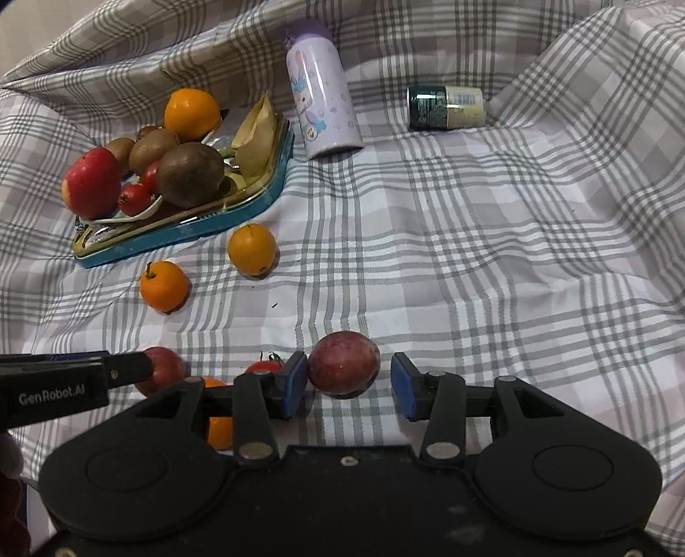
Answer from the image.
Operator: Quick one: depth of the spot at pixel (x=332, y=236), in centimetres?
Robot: 26.1 cm.
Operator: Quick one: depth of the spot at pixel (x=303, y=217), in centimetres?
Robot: 28.2 cm.
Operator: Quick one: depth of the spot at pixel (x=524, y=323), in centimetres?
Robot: 18.2 cm.
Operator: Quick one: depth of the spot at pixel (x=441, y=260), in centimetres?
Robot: 22.9 cm.
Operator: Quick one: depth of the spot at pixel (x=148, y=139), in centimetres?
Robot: 27.3 cm.
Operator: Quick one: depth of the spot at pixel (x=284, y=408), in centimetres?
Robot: 9.5 cm.
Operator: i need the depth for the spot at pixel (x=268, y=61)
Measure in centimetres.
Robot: 35.8 cm.
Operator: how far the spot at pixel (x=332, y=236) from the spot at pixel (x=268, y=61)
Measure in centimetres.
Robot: 30.5 cm.
